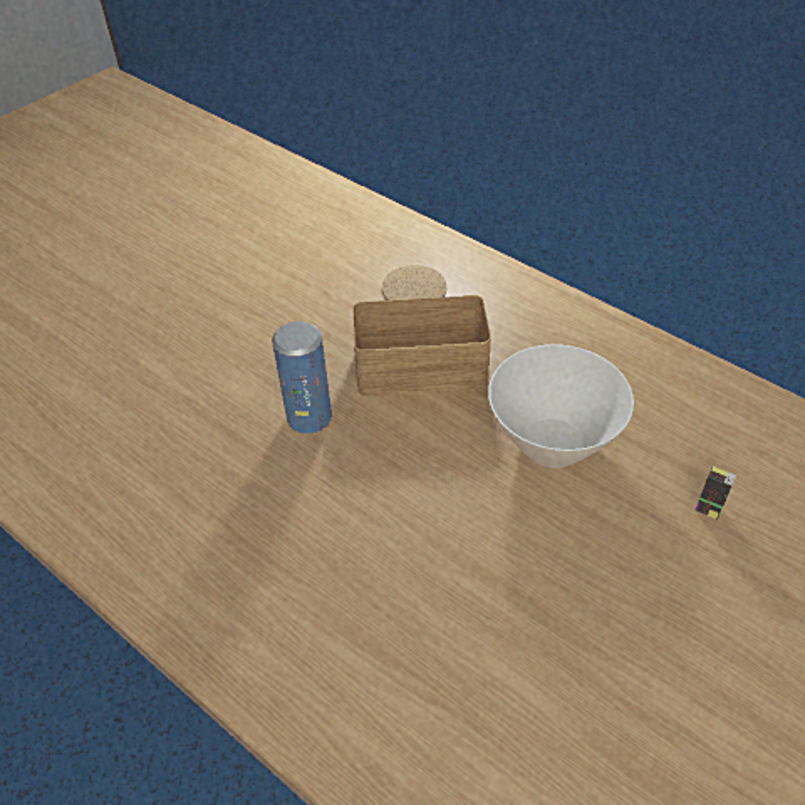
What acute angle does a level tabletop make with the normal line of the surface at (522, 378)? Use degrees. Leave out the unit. 26
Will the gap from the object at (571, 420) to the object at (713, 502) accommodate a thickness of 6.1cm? Yes
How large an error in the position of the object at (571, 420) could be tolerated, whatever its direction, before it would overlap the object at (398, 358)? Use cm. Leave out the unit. 3.9
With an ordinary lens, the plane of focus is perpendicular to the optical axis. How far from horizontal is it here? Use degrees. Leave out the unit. 42
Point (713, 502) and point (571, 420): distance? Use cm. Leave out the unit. 18.8
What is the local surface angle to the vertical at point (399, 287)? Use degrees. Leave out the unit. 90
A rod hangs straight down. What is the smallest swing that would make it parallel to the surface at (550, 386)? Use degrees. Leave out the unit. 29
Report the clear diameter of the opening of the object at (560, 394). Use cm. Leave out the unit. 15.2
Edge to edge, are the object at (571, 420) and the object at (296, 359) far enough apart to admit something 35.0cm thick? No
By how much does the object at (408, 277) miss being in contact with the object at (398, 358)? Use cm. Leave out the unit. 6.6
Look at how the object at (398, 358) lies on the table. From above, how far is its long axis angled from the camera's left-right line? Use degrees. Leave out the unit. 4
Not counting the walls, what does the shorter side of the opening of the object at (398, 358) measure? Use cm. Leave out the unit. 8.2
